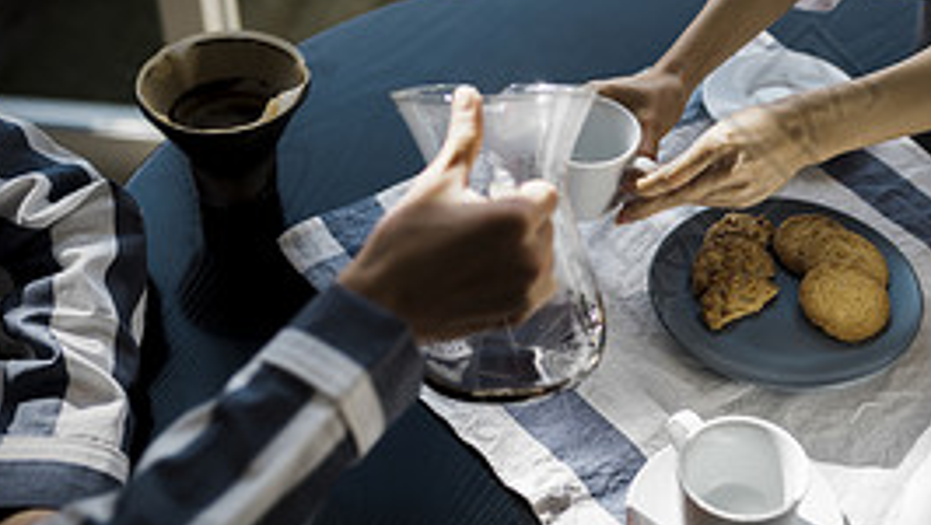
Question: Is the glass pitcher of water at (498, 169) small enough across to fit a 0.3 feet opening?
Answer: No

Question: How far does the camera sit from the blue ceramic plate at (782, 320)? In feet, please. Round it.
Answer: Around 5 feet

